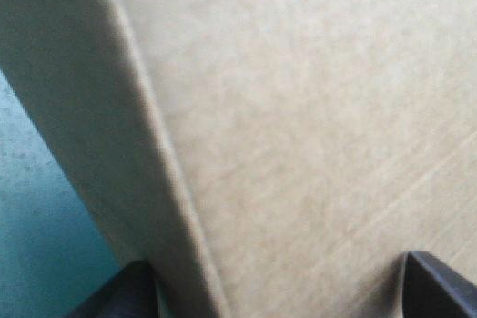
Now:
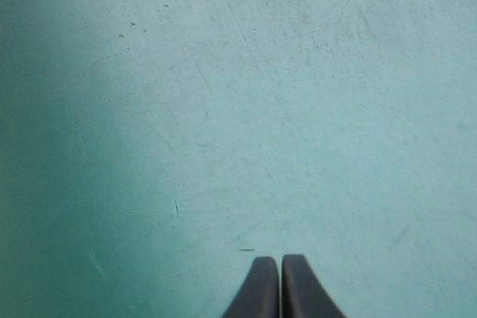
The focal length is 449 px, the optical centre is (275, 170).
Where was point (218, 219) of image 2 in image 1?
out of view
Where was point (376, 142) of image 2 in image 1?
out of view
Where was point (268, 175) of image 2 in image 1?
out of view
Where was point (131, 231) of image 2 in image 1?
out of view
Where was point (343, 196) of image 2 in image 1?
out of view
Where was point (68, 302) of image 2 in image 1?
out of view
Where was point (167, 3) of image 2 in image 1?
out of view
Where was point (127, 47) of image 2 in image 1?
out of view
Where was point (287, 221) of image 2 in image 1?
out of view
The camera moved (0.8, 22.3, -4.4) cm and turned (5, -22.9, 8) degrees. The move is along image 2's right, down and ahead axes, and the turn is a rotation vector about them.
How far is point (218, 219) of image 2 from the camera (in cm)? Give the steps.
Same point in image 1: out of view, so can't triangulate
Depth by eye ≈ 28.6 cm
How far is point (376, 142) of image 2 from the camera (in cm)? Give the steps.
Same point in image 1: out of view, so can't triangulate
Depth by eye ≈ 32.2 cm
